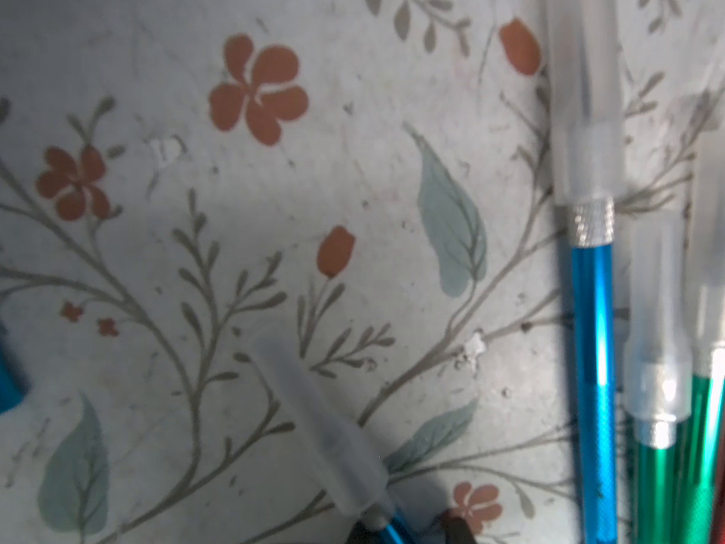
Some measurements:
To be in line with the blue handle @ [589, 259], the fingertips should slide 3.5 centimeters right.
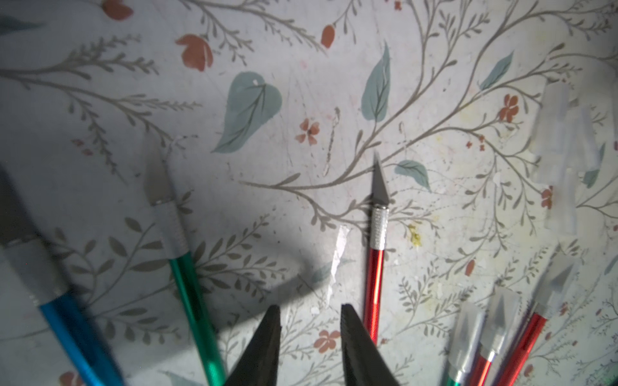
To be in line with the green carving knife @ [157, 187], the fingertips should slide 5.6 centimeters left.
